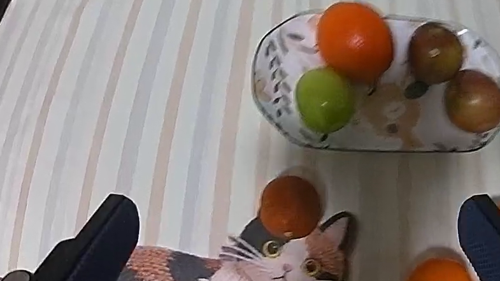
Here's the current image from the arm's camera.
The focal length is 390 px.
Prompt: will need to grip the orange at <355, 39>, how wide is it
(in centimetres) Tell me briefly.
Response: For the orange at <355, 39>, the width is 8.1 centimeters.

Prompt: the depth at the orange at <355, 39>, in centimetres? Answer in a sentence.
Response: As far as I can tell, the orange at <355, 39> is 35.4 centimeters from the camera.

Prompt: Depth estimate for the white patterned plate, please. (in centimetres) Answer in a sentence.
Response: The estimated depth of the white patterned plate from the camera is 38.7 centimeters.

